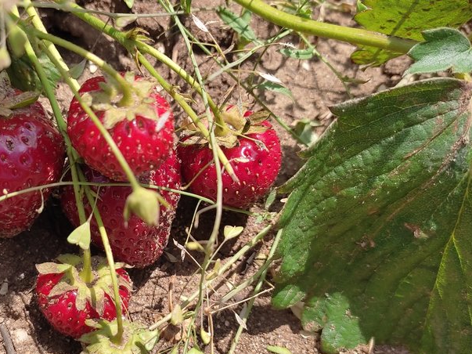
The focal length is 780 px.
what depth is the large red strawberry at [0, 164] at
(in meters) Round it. 0.21m
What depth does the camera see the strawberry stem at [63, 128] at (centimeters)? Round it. 22cm
